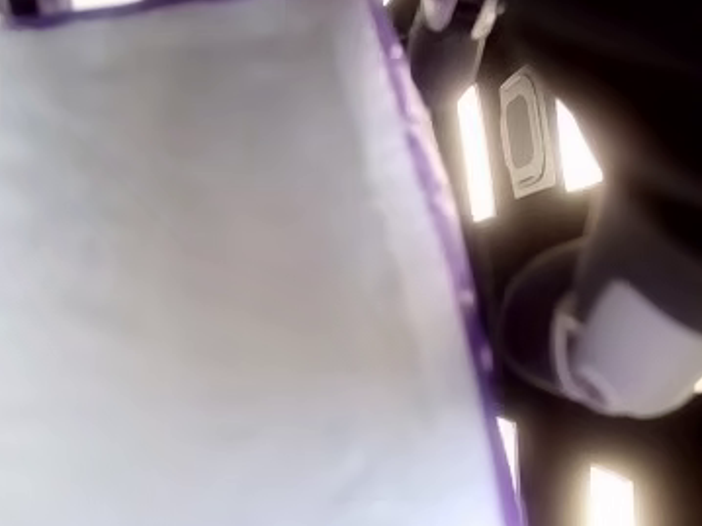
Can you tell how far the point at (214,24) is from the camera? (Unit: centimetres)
Estimated at 10.7 centimetres.
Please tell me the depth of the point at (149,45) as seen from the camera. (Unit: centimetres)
Looks like 10.5 centimetres.
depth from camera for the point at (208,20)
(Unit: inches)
About 4.2 inches from the camera.
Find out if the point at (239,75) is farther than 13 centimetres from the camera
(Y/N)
N
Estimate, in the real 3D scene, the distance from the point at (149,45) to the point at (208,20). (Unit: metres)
Estimated: 0.009 metres.
